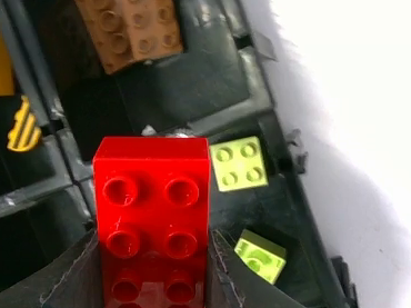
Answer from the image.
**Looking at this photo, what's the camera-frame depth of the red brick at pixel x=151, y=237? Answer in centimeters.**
13.0 centimeters

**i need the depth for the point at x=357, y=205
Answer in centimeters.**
29.1 centimeters

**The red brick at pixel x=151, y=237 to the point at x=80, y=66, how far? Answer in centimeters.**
18.7 centimeters

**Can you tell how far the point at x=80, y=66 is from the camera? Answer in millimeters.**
285 millimeters

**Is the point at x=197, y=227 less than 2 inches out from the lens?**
No

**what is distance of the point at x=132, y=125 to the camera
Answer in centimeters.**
31.0 centimeters

